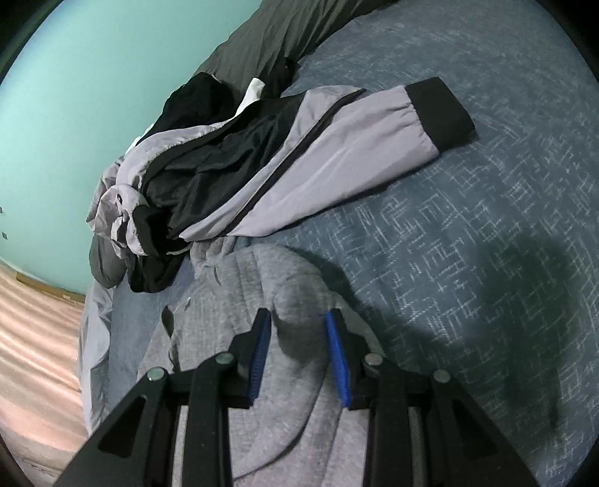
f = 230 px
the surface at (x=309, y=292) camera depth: 13.7 cm
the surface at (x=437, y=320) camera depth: 11.1 cm
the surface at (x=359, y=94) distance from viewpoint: 21.6 cm
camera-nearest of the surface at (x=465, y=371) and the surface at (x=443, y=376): The surface at (x=443, y=376)
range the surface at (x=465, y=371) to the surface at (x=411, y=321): 4.6 cm
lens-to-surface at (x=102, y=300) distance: 87.0 cm
